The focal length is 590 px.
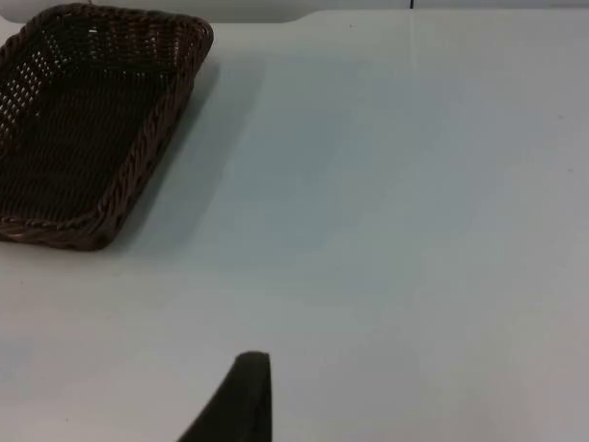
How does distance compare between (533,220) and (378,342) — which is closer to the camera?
(378,342)

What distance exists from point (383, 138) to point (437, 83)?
105mm

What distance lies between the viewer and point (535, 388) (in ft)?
1.310

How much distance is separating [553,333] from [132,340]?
1.010 ft

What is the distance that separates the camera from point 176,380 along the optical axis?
415 mm

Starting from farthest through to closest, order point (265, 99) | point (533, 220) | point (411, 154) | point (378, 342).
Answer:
point (265, 99), point (411, 154), point (533, 220), point (378, 342)

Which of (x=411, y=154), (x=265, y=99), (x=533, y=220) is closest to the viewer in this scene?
(x=533, y=220)

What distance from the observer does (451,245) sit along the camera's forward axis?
0.483 m

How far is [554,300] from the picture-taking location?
445 mm

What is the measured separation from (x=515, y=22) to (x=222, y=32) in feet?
1.121

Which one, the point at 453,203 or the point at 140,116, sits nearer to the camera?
the point at 453,203

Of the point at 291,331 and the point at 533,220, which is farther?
the point at 533,220

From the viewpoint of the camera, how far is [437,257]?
18.71 inches

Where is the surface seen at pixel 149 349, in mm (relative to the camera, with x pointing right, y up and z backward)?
(-106, -95, -431)

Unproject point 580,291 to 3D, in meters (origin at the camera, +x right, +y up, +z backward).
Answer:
(0.217, -0.054, -0.449)

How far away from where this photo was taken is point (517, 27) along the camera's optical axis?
0.687 meters

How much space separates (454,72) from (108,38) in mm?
366

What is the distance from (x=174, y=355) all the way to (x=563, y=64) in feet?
1.659

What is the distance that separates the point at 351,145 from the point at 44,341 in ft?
1.041

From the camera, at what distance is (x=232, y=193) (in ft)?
1.744

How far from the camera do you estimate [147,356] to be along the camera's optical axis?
42.8 centimetres

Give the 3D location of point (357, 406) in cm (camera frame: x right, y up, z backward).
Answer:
(4.2, -12.6, -39.6)

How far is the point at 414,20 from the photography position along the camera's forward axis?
0.704m
